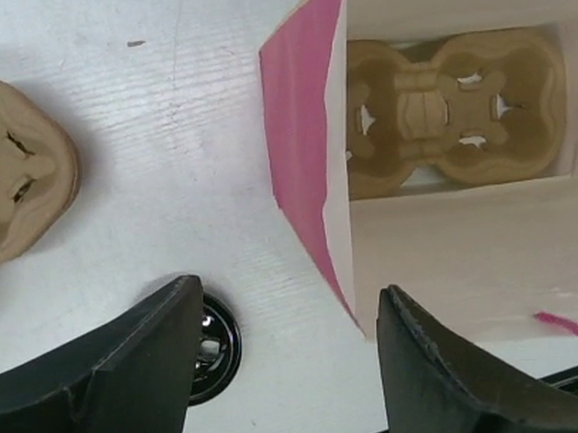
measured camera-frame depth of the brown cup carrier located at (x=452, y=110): 421 millimeters.
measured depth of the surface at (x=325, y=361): 449 millimeters.
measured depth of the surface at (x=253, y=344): 440 millimeters.
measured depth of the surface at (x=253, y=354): 441 millimeters.
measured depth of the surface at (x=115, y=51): 402 millimeters.
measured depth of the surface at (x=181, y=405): 129 millimeters.
